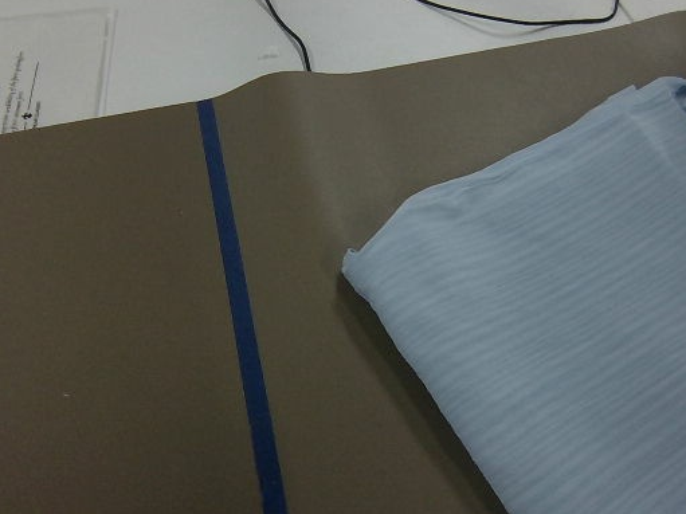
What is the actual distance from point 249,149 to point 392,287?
0.132 meters

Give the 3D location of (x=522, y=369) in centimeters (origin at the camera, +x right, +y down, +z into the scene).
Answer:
(8.5, 5.3, 29.1)

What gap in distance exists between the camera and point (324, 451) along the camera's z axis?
281 millimetres

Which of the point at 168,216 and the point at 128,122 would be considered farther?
the point at 128,122

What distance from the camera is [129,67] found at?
0.561m

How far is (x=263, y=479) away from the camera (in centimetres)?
27.5

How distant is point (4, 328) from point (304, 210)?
0.526 ft

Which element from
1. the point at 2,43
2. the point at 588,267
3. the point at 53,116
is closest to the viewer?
the point at 588,267

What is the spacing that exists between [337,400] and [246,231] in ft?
0.352

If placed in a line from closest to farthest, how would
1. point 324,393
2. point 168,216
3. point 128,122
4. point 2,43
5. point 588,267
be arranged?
1. point 324,393
2. point 588,267
3. point 168,216
4. point 128,122
5. point 2,43

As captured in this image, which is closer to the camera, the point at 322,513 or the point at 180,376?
the point at 322,513

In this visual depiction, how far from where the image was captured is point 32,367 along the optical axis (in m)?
0.305

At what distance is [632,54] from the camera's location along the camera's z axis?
0.413 metres

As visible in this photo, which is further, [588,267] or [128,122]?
[128,122]

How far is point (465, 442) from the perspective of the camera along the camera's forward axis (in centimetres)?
27.3

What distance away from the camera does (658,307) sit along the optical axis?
31.1 centimetres

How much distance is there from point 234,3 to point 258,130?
293 millimetres

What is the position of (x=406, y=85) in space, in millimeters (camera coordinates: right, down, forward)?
(41, -111, 399)

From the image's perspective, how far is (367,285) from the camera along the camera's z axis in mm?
306

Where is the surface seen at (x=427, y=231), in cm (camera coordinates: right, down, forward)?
(4.3, -1.3, 31.8)

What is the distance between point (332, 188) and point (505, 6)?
1.194 feet

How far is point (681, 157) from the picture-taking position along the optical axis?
0.356 m

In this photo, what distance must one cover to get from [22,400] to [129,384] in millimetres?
48
